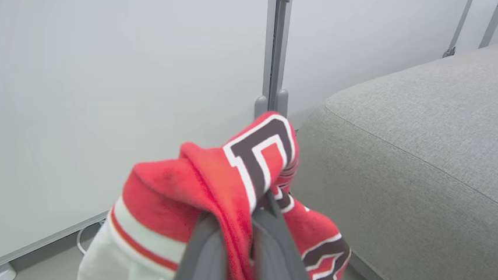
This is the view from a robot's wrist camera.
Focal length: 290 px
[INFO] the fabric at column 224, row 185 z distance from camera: 80mm
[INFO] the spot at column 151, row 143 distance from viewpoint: 647mm
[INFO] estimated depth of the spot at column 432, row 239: 384mm
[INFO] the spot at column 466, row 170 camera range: 370mm
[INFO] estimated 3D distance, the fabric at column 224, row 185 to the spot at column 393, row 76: 672mm
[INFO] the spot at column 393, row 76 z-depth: 643mm
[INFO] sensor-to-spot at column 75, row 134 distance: 536mm
